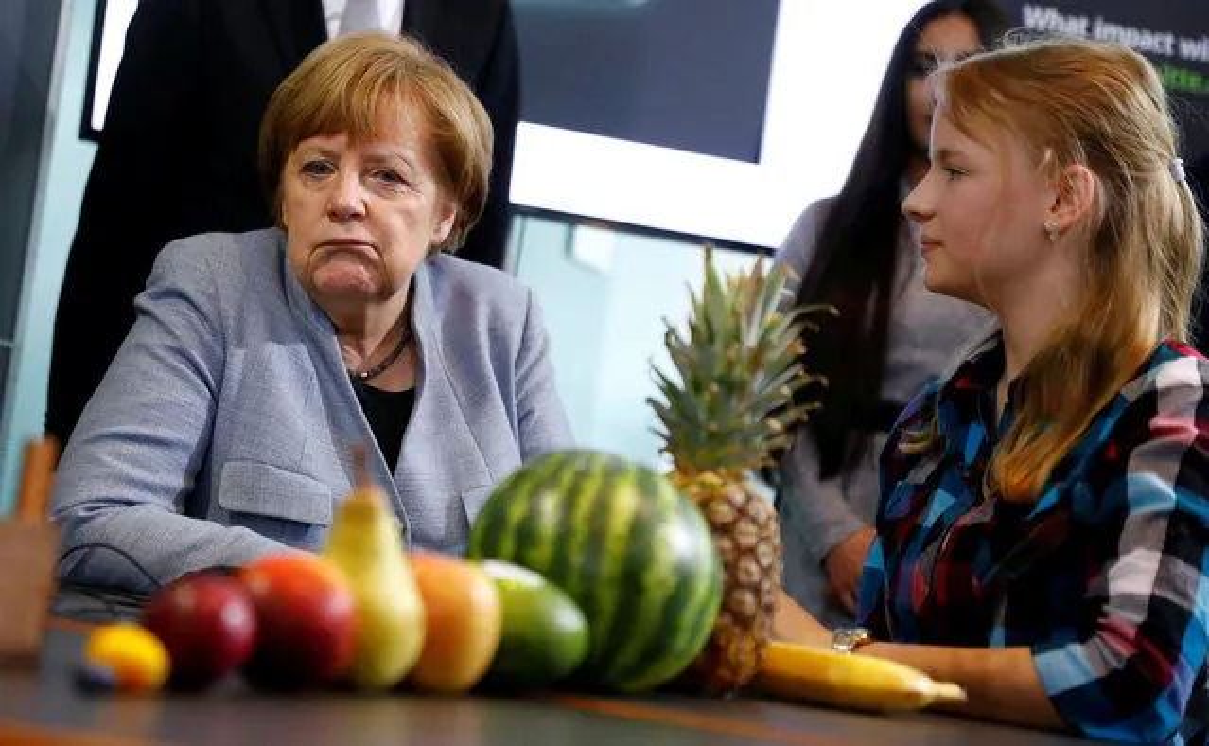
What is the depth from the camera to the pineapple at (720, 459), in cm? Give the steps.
Opposite edges: (776, 266), (691, 682)
Actual span across the line of sight ≈ 35.1 cm
Span in pixels = sqrt((776 - 691)^2 + (682 - 266)^2) = 425 px
Focal length ≈ 1870 px
Distance = focal length * actual span / span in pixels = 1870 * 35.1 / 425 = 154.4 cm
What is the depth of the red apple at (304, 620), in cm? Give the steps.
Opposite edges: (297, 552), (297, 688)
Actual span across the line of sight ≈ 8.3 cm
Span in pixels = 688 - 552 = 136 px
Distance = focal length * actual span / span in pixels = 1870 * 8.3 / 136 = 114.1 cm
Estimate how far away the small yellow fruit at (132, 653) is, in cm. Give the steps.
Opposite edges: (82, 659), (171, 659)
Actual span across the line of sight ≈ 5.0 cm
Span in pixels = 171 - 82 = 89 px
Distance = focal length * actual span / span in pixels = 1870 * 5.0 / 89 = 105.1 cm
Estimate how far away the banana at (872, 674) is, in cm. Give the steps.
Opposite edges: (759, 666), (966, 699)
Actual span across the line of sight ≈ 17.9 cm
Span in pixels = sqrt((966 - 759)^2 + (699 - 666)^2) = 210 px
Distance = focal length * actual span / span in pixels = 1870 * 17.9 / 210 = 159.4 cm
